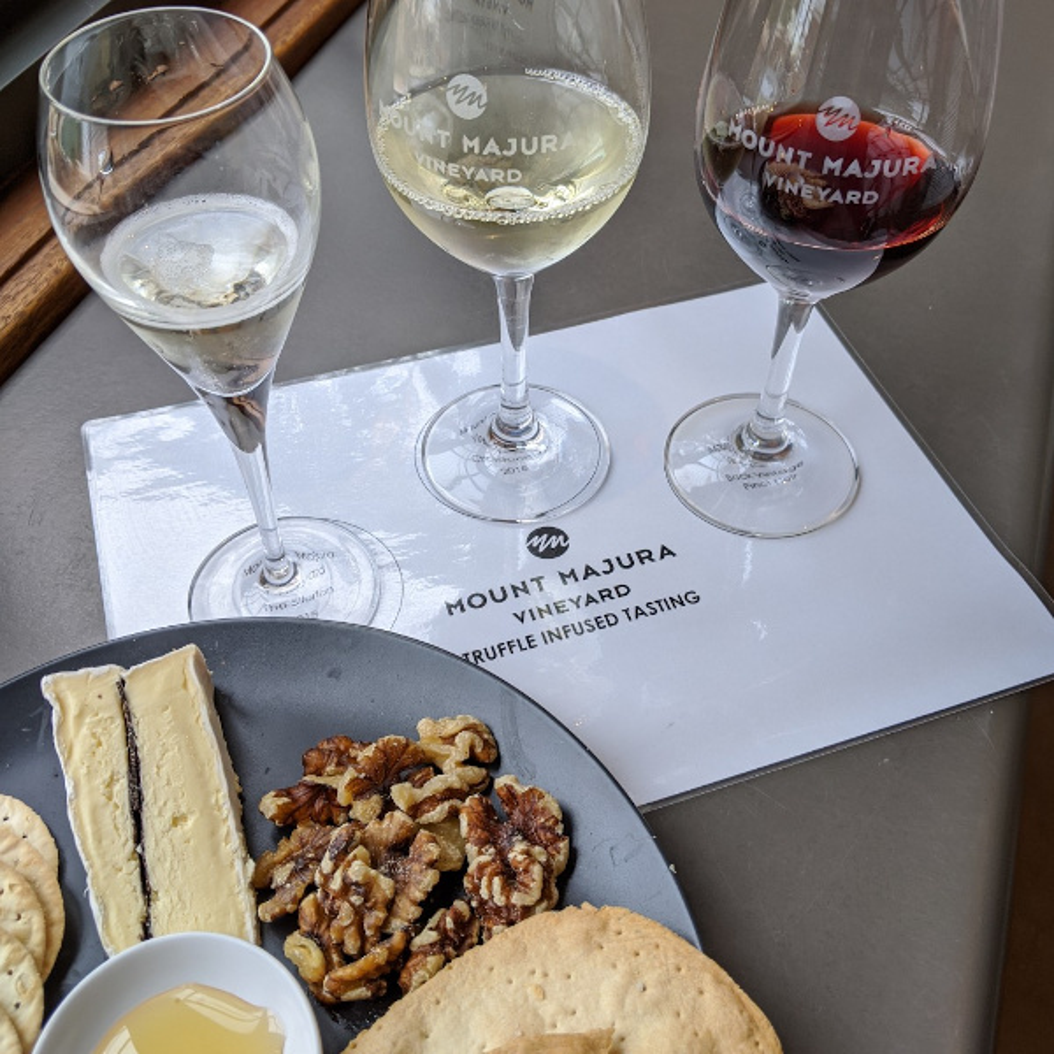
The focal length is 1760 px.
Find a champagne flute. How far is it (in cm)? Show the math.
Pixel: (202, 260)
Endpoints: (134, 13), (308, 613)
Size in pixels = √((308 - 134)² + (613 - 13)²) = 625 px
True size ≈ 16.6 cm
Distance = focal length × true size / size in pixels = 1760 × 16.6 / 625 = 46.7 cm
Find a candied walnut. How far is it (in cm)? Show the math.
Pixel: (513, 854)
Endpoints: (505, 928), (519, 782)
Size in pixels = √((519 - 505)² + (928 - 782)²) = 147 px
True size ≈ 3.8 cm
Distance = focal length × true size / size in pixels = 1760 × 3.8 / 147 = 45.5 cm
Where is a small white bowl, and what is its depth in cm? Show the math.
Pixel: (174, 972)
Endpoints: (55, 1010), (297, 982)
Size in pixels = √((297 - 55)² + (1010 - 982)²) = 244 px
True size ≈ 6.0 cm
Distance = focal length × true size / size in pixels = 1760 × 6.0 / 244 = 43.3 cm
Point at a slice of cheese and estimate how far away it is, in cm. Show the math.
Pixel: (151, 800)
Endpoints: (116, 666), (187, 930)
Size in pixels = √((187 - 116)² + (930 - 666)²) = 273 px
True size ≈ 7.5 cm
Distance = focal length × true size / size in pixels = 1760 × 7.5 / 273 = 48.4 cm
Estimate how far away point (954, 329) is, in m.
0.65
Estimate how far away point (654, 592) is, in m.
0.55
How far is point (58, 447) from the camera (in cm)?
59.9
